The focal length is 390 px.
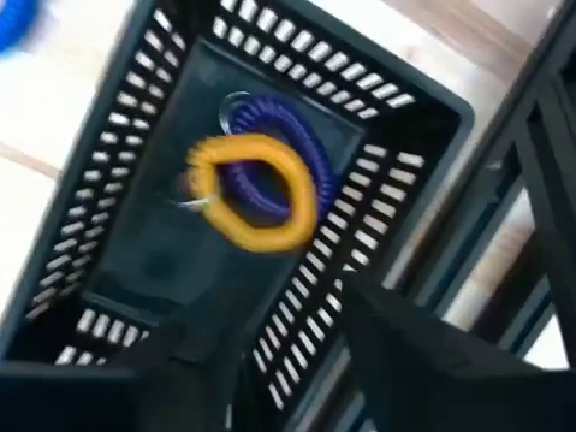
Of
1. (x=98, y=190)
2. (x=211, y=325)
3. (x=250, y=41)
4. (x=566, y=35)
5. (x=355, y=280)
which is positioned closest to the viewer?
(x=211, y=325)

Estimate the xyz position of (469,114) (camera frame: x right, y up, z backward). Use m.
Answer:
(0.059, 0.033, -0.133)

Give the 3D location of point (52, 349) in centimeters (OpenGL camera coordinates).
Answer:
(-8.6, -4.9, -13.5)

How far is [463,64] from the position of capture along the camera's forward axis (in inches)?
7.40

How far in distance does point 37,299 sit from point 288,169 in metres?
0.103

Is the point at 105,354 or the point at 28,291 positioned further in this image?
the point at 105,354

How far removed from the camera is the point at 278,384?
0.165 meters

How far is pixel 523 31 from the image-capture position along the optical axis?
0.190m

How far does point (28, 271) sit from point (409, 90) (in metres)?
0.135

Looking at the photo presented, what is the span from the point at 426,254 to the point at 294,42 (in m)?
0.119

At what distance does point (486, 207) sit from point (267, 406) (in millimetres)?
132

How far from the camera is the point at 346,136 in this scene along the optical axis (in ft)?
0.590

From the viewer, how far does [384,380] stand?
78 mm

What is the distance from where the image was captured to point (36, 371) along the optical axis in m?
0.033

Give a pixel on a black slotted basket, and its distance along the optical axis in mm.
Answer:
(232, 205), 174 mm

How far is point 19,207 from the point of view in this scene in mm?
160

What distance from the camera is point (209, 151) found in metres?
0.156

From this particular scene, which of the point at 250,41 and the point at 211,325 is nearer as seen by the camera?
the point at 211,325
